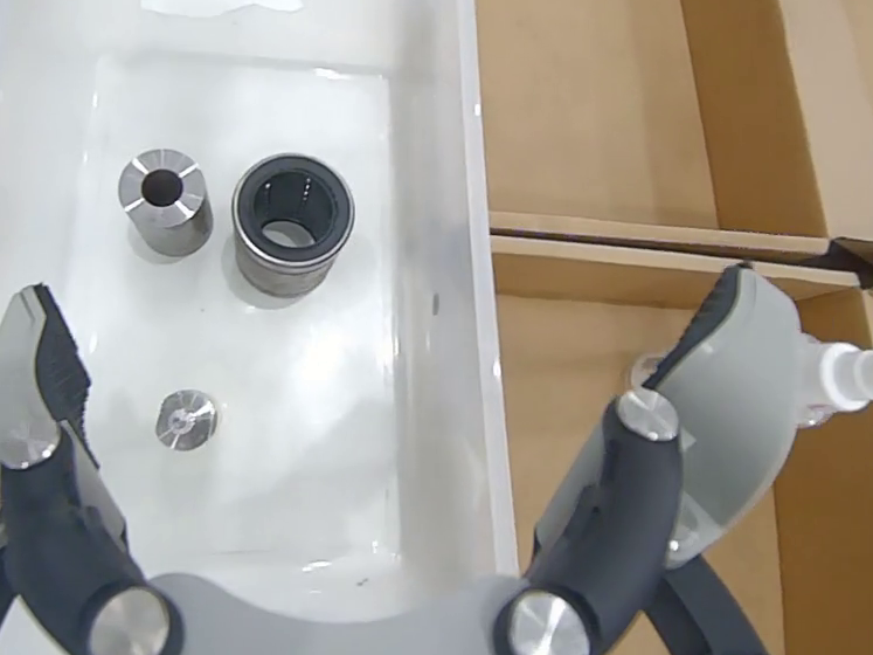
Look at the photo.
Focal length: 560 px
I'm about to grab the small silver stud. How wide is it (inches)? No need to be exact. about 1 inch
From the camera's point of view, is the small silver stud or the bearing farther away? the bearing
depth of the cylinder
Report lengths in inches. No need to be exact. about 10 inches
